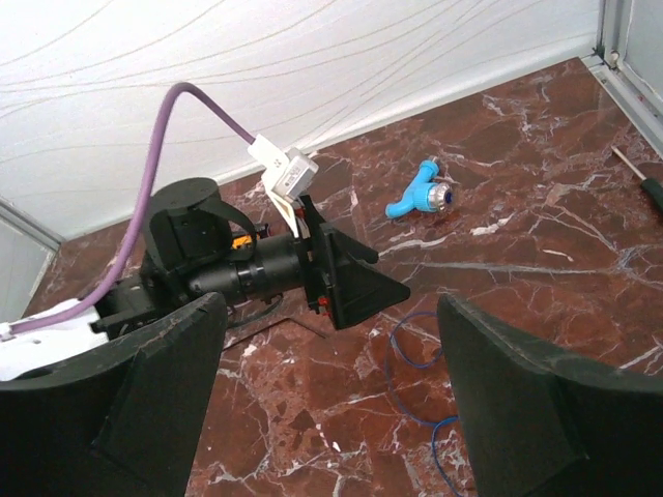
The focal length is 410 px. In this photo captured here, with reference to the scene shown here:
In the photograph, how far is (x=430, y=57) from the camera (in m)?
0.641

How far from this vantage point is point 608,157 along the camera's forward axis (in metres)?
0.479

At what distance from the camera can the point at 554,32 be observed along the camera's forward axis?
0.617 m

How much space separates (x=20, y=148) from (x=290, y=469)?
77.5 cm

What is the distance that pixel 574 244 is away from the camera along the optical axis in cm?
43.4

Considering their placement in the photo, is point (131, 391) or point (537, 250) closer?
point (131, 391)

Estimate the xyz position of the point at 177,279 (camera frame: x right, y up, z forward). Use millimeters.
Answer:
(-137, -24, 354)

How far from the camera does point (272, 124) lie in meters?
0.730

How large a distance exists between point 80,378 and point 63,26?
724 millimetres

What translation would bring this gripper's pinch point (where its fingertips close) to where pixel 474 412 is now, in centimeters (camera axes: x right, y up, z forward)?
(4.2, -2.3, -4.6)

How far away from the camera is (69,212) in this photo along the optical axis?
0.901 meters

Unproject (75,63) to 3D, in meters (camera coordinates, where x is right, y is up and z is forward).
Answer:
(-0.410, 0.298, 0.636)

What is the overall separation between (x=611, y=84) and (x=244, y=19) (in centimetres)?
52.2

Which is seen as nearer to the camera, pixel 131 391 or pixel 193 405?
pixel 131 391

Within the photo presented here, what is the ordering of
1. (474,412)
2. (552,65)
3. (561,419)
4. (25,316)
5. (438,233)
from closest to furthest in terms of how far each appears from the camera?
(561,419) → (474,412) → (438,233) → (552,65) → (25,316)

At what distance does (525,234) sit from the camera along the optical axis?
46.6 cm

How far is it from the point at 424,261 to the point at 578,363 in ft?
1.402

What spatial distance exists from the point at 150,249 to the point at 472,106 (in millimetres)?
524

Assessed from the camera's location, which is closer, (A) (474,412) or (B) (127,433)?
(B) (127,433)

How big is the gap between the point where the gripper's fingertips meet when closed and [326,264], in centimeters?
20.9

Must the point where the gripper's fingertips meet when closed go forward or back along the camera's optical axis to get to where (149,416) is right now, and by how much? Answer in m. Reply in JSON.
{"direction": "back", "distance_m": 0.065}

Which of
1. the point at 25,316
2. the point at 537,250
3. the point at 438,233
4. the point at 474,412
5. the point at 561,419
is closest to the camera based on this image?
the point at 561,419

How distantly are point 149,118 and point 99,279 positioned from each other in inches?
12.70

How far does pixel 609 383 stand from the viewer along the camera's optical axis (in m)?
0.063

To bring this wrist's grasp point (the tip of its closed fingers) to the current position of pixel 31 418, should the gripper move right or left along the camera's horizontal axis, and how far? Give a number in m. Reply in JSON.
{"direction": "left", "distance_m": 0.034}

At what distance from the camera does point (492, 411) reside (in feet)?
0.300

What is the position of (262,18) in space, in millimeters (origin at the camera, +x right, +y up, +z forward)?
(-104, 341, 587)
